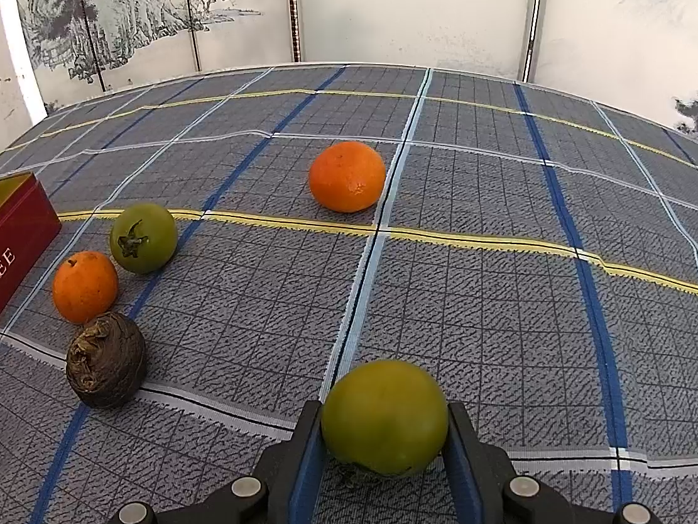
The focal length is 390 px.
### If a scanner read the photo column by column starting from the left, which would it reach first: the green fruit @ (387, 411) or the small dark fruit @ (108, 355)?
The small dark fruit.

### Put a dot at the midpoint of the green fruit @ (387, 411) and the small dark fruit @ (108, 355): is the small dark fruit @ (108, 355) to the dot's left or right?
Left.

